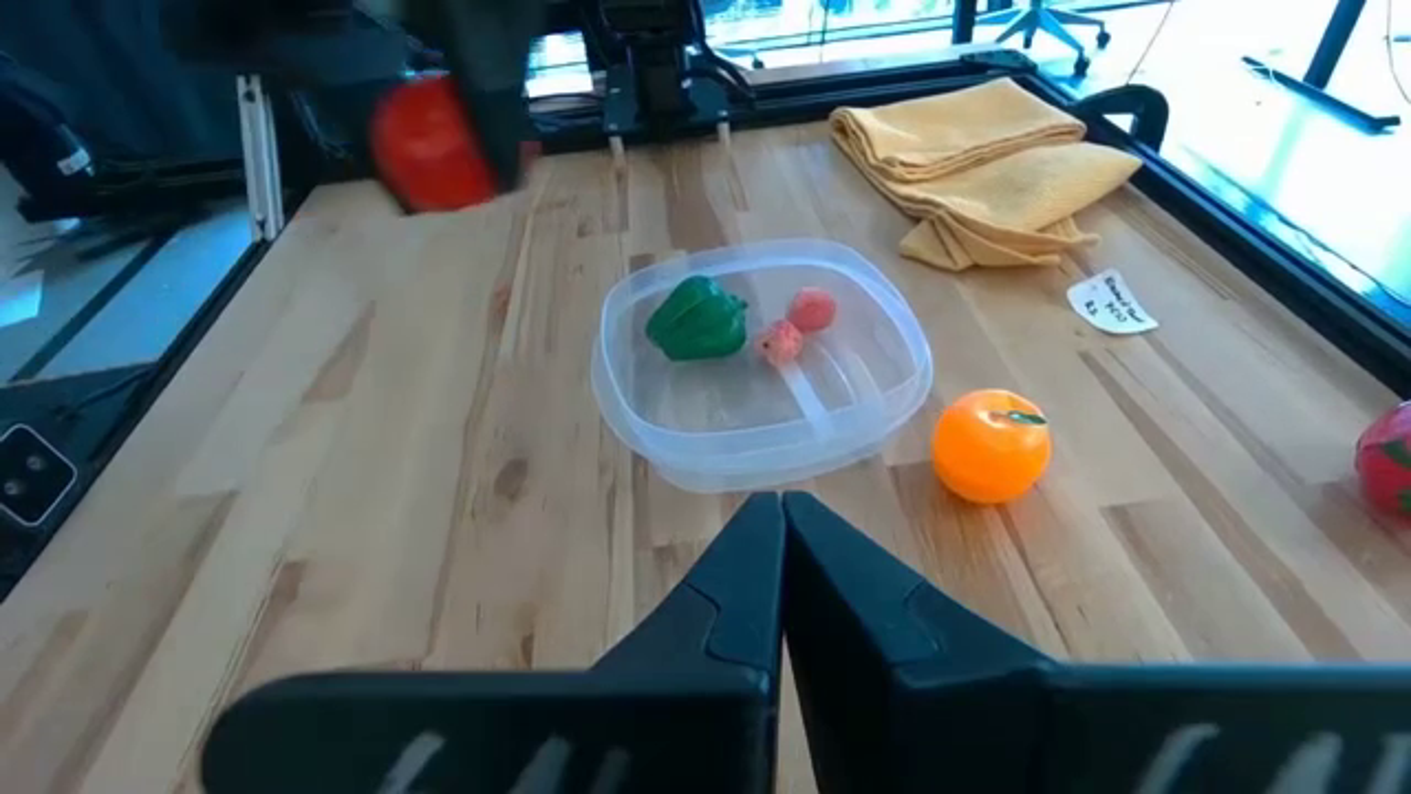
[request] Hey, how wide's the orange? A rough figure will do. Answer in a sentence.
[reply] The orange is approximately 5 centimeters in width.
[request] Find the true width of the green pepper. A rough figure will do. Answer in a sentence.
[reply] The green pepper is approximately 5 centimeters in width.
[request] Quick one: depth of the orange? A rough figure will do. Answer in a sentence.
[reply] The orange lies at roughly 32 centimeters from the camera.
